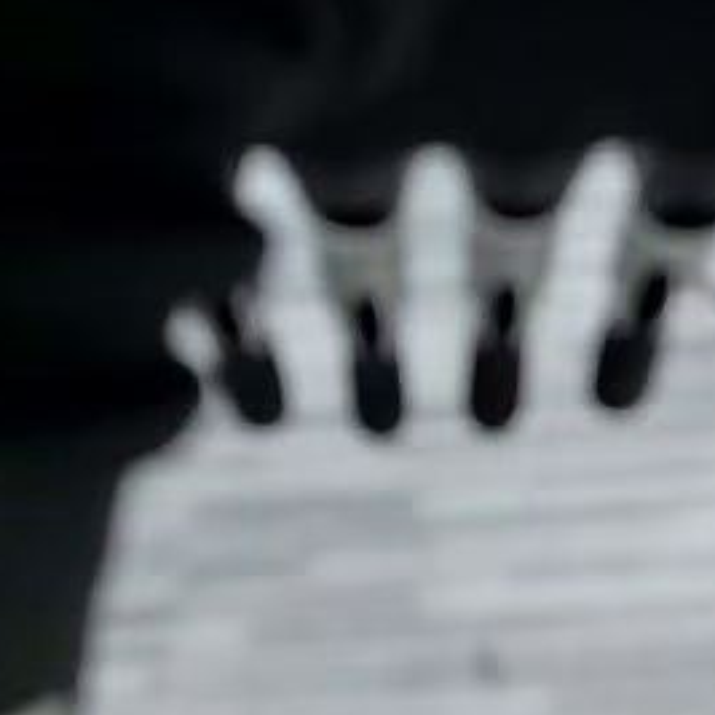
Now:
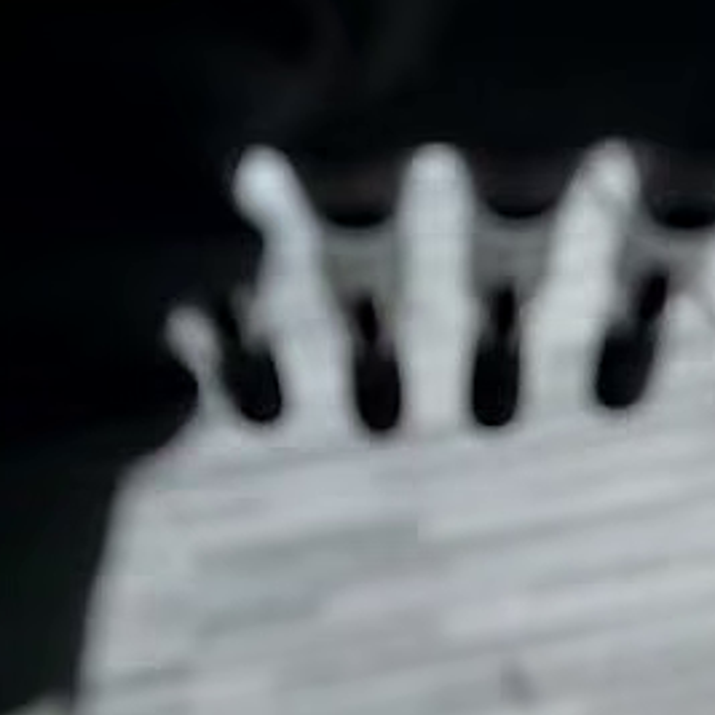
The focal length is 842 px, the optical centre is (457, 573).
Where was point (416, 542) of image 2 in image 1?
[411, 518]
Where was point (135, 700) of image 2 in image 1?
[124, 643]
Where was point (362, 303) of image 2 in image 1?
on the gripper
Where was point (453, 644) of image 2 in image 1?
[432, 620]
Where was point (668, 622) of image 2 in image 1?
[645, 623]
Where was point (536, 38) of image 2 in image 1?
on the gripper
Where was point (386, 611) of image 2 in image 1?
[372, 582]
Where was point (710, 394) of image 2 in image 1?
out of view
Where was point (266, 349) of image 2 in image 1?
on the gripper
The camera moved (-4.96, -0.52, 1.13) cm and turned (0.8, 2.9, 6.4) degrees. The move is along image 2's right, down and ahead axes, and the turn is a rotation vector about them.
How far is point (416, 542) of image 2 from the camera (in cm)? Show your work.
Match in image 1: (411, 518)
Lens distortion: small
With the camera's turn undone = (411, 518) rotated by (-0.8, -2.9, -6.4) degrees = (363, 537)
Shift in x = 363 − 416 = -53 px
Pixels from centre = 363 − 457 = -94 px
Depth = (focal length × move right − pixels from centre × move ahead) ÷ shift = (842 × (-4.96) − (-94) × 1.13) ÷ (-53) = (-4176.32 − (-106.22)) ÷ (-53) = -4070.1 ÷ (-53) = 76.8 cm
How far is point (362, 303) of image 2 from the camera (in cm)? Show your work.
Match in image 1: it moves with the camera, so can't triangulate
Depth ≈ 15.7 cm
